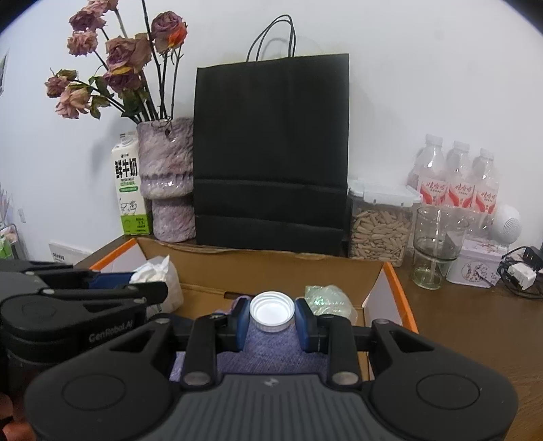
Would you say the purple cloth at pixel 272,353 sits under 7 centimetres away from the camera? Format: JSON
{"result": false}
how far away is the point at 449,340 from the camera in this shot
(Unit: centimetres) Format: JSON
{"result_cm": 23.0}
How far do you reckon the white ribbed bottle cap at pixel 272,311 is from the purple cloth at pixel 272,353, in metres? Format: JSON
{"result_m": 0.023}
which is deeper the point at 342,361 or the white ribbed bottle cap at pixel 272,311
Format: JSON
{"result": "white ribbed bottle cap at pixel 272,311"}
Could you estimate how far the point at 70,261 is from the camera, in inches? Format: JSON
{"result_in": 32.6}
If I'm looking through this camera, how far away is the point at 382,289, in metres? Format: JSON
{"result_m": 0.247}
